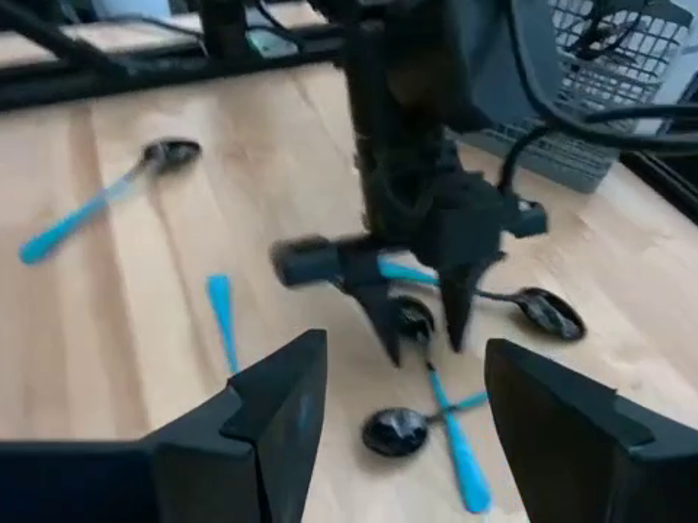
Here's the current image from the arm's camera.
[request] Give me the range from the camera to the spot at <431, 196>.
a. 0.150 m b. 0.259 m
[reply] b.
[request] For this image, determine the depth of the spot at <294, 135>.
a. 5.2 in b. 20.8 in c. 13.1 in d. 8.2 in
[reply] b.
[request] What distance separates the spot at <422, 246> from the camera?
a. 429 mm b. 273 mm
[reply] b.
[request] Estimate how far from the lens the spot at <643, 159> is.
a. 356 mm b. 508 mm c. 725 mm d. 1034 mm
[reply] b.
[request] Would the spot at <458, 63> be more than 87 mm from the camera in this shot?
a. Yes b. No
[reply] a.
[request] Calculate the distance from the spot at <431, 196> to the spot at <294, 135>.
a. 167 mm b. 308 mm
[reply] b.
